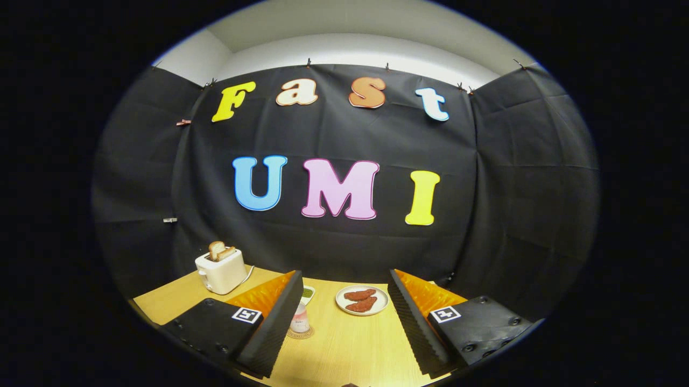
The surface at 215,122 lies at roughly 76.7 cm from the camera.
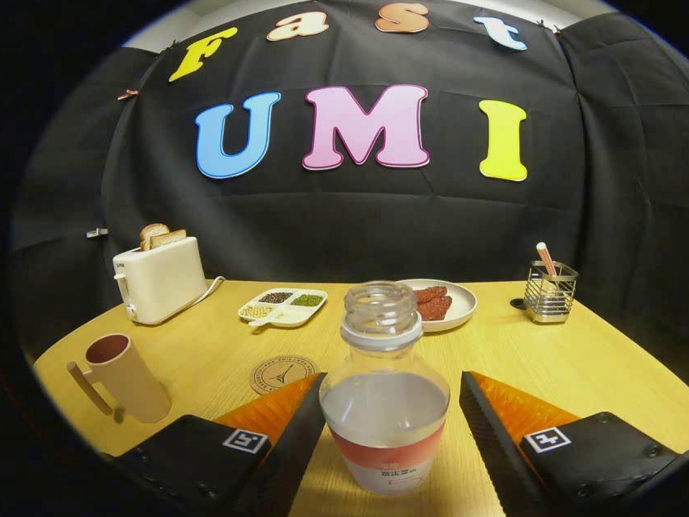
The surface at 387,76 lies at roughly 59.8 cm from the camera.
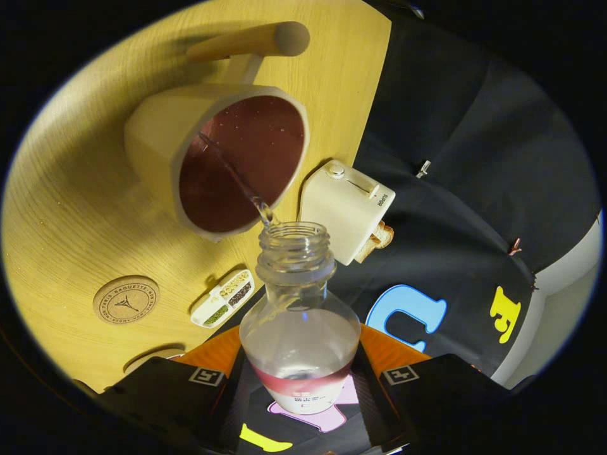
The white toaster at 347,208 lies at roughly 35.5 cm from the camera.
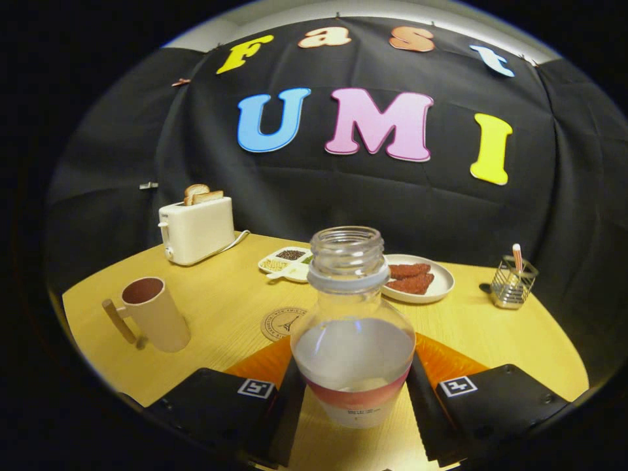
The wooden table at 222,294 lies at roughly 37.2 cm from the camera.
